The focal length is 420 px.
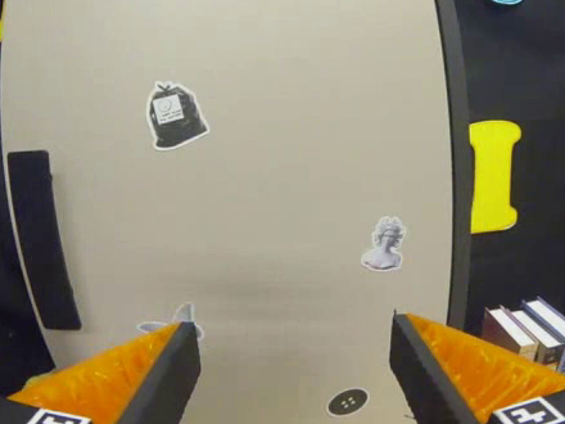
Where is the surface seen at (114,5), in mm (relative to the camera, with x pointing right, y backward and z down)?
(-132, -261, -175)

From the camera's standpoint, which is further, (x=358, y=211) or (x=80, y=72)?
(x=358, y=211)

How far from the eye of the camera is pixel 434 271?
0.36 metres

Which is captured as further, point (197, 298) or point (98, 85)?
point (197, 298)

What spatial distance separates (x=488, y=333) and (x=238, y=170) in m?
0.58

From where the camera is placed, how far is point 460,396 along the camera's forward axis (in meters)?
0.09

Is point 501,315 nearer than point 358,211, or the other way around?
point 358,211

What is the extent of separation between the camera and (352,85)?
1.020 feet

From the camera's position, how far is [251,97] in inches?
11.70

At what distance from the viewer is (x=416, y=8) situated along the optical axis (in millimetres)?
306

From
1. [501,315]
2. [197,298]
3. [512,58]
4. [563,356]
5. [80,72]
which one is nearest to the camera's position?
[80,72]

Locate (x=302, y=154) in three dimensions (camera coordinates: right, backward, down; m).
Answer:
(0.016, -0.315, -0.050)

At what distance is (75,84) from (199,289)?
8.10 inches

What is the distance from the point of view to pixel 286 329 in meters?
0.34

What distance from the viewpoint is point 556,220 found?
0.88 m

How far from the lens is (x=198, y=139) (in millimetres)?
297

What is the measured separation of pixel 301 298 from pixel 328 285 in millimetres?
26

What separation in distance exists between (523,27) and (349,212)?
32.79 inches

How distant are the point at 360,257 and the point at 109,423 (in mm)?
279

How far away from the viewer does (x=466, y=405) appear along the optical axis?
3.48 inches

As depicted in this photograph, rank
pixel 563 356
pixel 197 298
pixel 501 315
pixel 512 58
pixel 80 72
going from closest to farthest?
pixel 80 72 → pixel 197 298 → pixel 563 356 → pixel 501 315 → pixel 512 58

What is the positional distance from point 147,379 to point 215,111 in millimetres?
231

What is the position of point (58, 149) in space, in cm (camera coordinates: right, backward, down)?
(-17.1, -27.8, -4.7)
